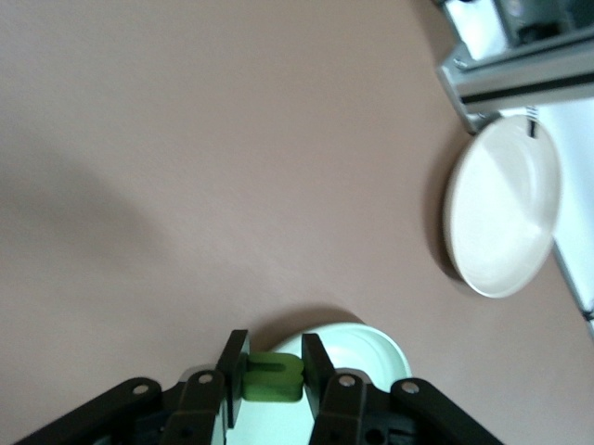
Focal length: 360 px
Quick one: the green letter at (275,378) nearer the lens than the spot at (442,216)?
Yes
